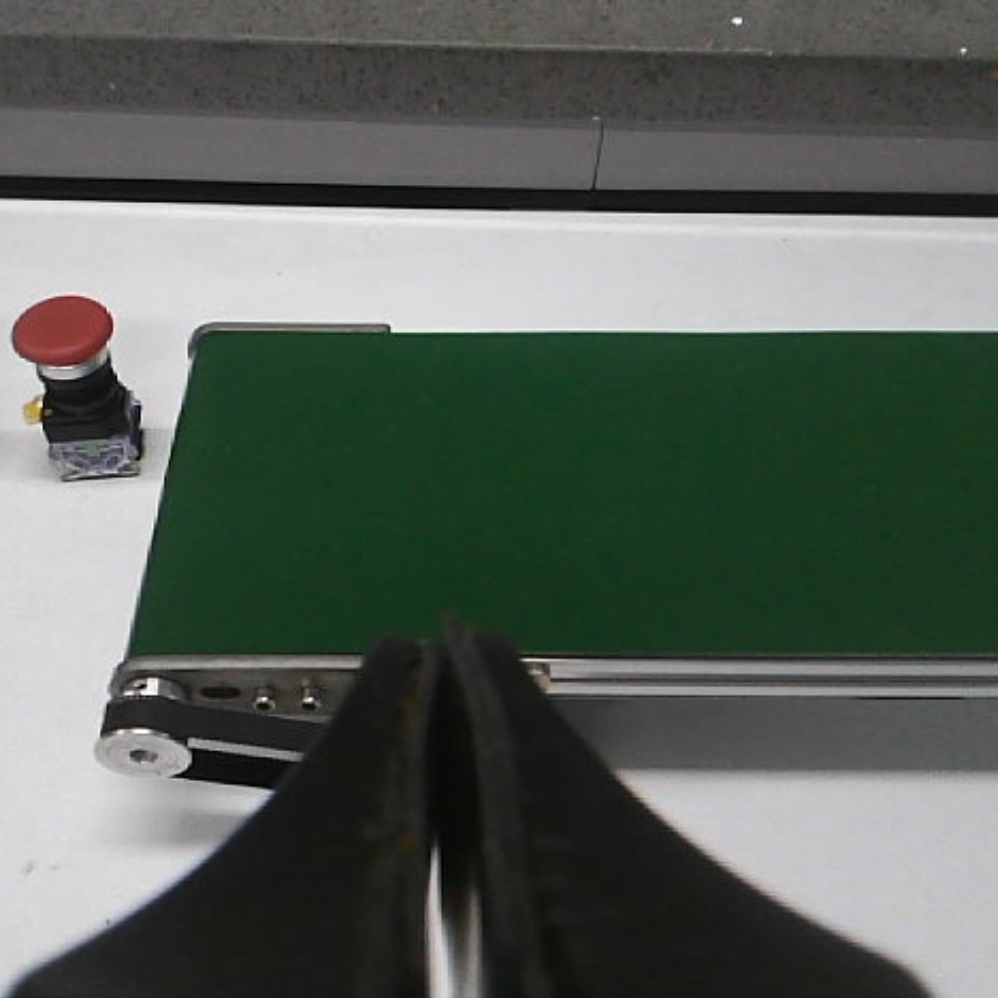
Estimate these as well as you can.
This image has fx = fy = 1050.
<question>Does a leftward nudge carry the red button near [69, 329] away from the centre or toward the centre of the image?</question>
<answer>Away from the centre.</answer>
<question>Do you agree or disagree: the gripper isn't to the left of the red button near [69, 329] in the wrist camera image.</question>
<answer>Agree.</answer>
